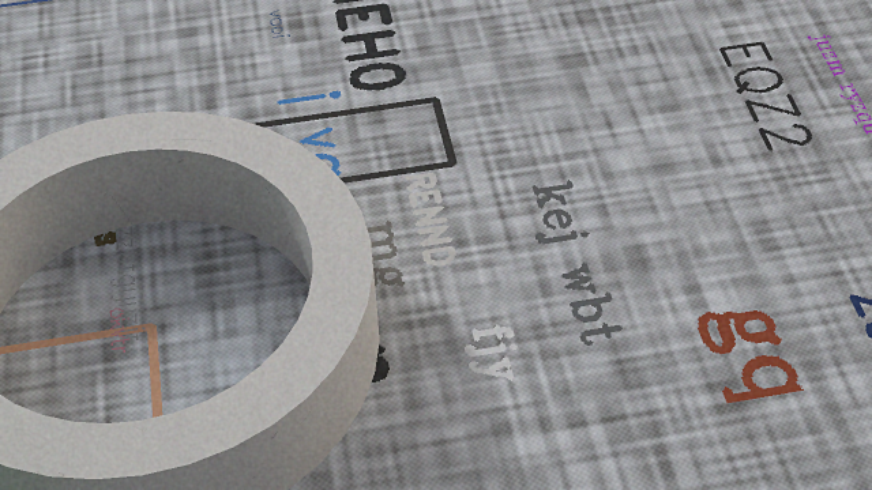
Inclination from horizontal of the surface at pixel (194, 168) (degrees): 90°
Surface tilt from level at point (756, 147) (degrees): 0°
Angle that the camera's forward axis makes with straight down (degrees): 42°
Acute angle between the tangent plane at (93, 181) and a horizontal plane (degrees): 90°
